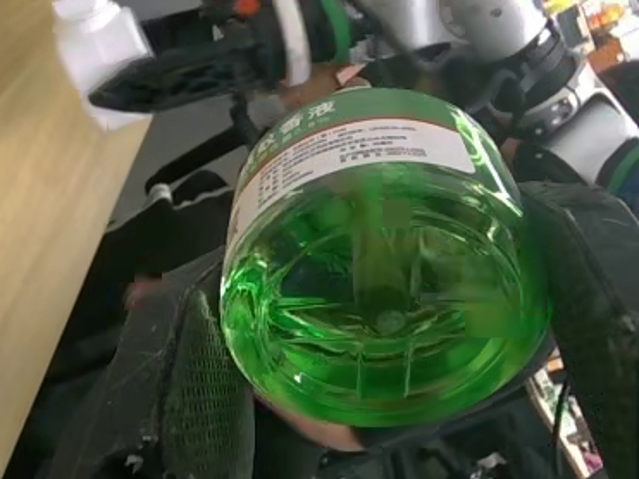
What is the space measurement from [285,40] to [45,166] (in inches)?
6.98

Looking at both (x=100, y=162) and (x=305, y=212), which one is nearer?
(x=305, y=212)

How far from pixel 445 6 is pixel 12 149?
0.255m

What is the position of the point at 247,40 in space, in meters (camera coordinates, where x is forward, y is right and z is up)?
(0.332, -0.036, 0.099)

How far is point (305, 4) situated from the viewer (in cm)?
33.4

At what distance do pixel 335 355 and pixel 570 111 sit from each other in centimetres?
34.7

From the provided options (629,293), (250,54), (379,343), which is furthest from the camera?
(250,54)

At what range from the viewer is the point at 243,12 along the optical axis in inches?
13.12

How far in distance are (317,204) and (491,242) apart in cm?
2.2

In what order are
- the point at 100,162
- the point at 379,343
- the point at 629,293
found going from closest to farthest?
the point at 629,293 < the point at 379,343 < the point at 100,162

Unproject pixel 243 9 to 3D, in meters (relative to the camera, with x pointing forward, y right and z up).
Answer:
(0.333, -0.038, 0.115)

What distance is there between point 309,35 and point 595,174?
186 millimetres

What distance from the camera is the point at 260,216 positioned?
0.084 meters

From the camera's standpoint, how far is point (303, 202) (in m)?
0.083

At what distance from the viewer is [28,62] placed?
16.98 inches

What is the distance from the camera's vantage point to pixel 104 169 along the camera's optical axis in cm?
48.1

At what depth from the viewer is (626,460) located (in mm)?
68

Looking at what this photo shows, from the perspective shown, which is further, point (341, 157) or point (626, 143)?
point (626, 143)

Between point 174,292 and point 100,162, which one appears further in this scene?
point 100,162

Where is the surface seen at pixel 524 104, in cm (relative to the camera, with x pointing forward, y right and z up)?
(38.7, 11.9, 7.9)

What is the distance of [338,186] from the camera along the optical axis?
82mm

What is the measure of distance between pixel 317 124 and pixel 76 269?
0.349m

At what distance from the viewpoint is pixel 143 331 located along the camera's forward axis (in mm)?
79
